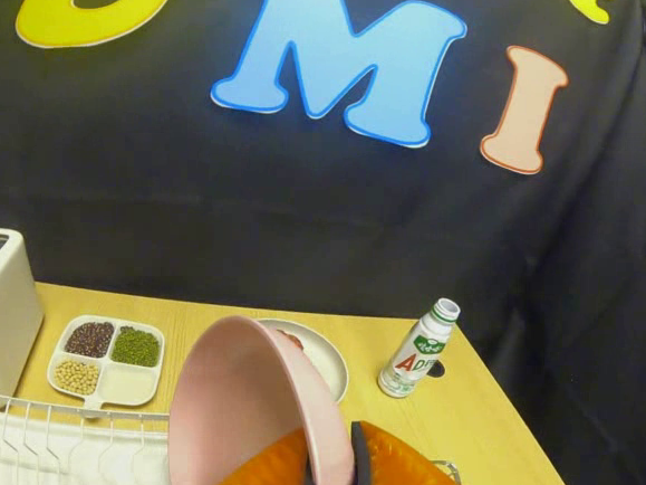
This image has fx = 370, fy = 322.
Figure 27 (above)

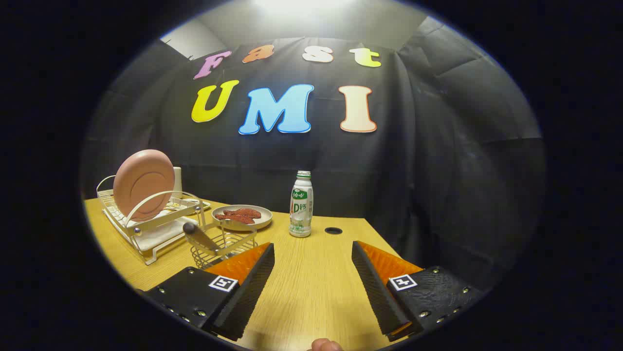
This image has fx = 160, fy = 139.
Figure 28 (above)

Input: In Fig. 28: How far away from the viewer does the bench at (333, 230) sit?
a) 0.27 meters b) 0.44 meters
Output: b
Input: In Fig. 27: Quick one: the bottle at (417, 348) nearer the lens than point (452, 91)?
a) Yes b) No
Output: a
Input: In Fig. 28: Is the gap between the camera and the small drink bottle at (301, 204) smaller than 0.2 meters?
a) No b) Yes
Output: a
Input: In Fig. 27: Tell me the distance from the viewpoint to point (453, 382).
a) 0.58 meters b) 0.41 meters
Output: a
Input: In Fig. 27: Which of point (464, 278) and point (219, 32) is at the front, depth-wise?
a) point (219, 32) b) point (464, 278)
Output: a
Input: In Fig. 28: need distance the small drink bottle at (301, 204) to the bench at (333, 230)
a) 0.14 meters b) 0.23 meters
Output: a
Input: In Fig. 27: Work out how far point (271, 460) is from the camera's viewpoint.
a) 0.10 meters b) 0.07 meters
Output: a
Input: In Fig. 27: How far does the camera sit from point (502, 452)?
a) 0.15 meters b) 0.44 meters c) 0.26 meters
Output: b
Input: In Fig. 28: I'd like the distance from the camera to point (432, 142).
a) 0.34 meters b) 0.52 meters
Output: b
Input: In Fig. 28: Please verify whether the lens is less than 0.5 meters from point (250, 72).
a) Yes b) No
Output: b
